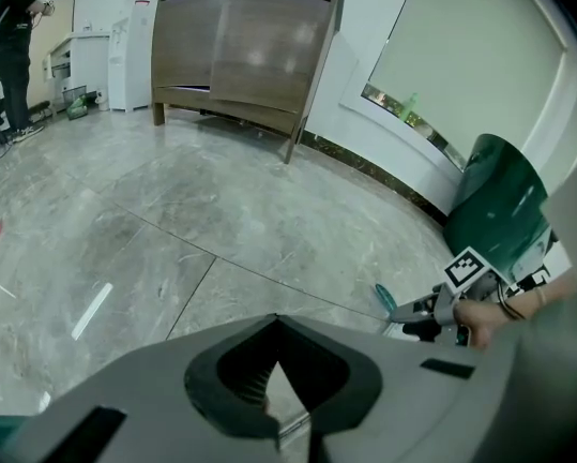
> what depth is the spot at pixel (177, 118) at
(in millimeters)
About 781 millimeters
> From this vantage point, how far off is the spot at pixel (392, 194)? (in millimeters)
About 1045 millimeters
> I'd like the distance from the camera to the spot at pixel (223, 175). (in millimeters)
About 493 millimeters
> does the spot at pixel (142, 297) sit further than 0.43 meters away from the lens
No
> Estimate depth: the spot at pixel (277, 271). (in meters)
About 0.329 meters
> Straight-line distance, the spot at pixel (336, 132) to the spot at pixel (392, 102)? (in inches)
About 18.8 inches
